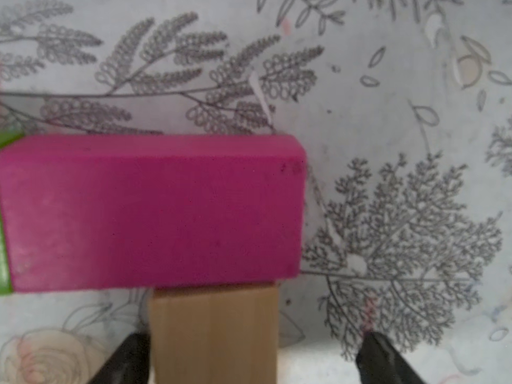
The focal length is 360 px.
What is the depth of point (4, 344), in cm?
9.1
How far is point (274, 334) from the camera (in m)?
0.085
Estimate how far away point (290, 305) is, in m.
0.100
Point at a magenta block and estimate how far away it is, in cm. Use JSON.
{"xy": [124, 210], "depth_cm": 7.2}
